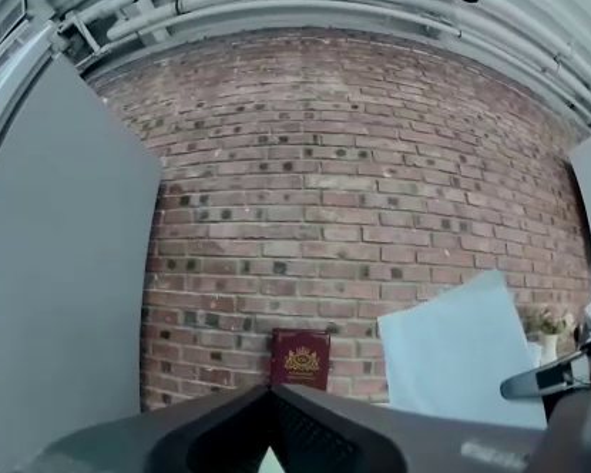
<question>How far is point [205, 84] from where the picture was taken?</question>
<answer>about 86.9 centimetres</answer>
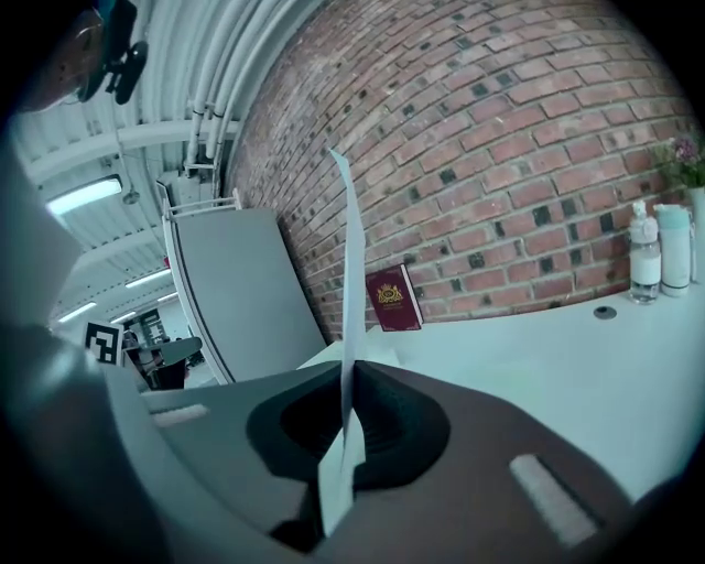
<question>How far is point [435, 179] from where the picture was taken?</question>
<answer>about 37.3 centimetres</answer>
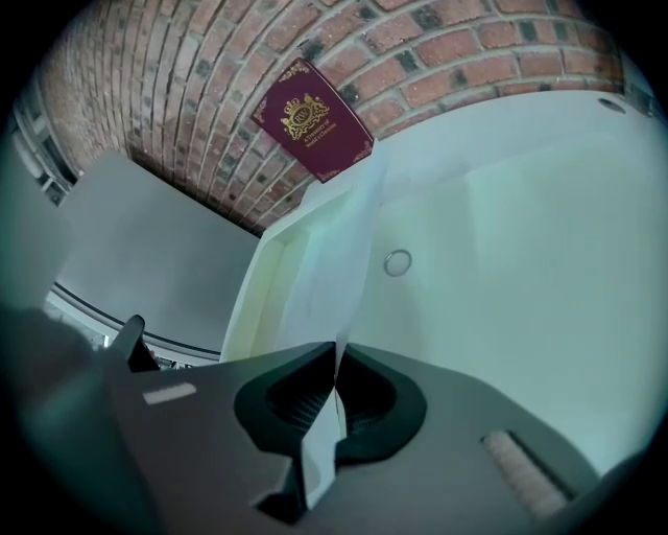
<question>How far is point [324, 395] from where the picture was taken?</question>
<answer>about 8.8 centimetres</answer>
